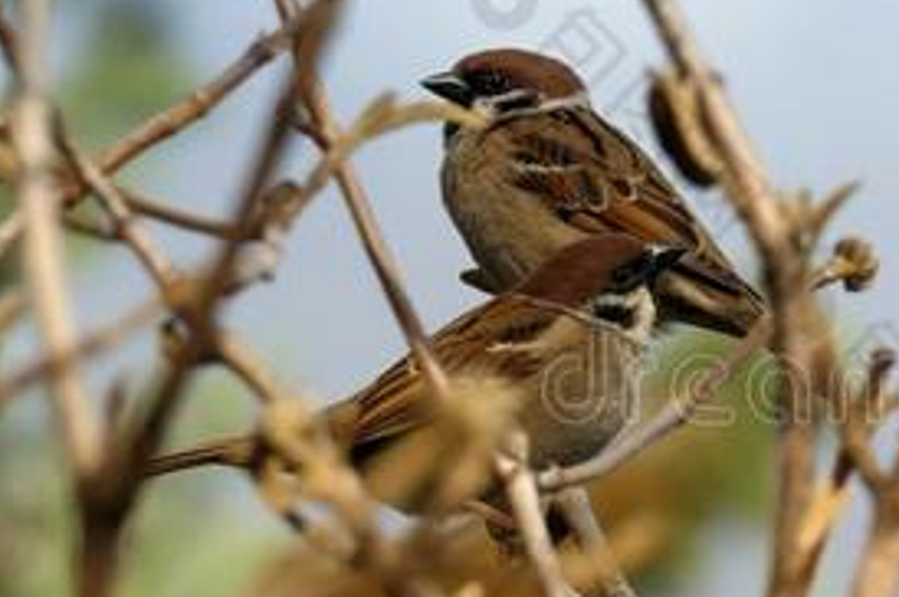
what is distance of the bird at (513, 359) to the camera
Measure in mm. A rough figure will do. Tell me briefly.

979 mm or so.

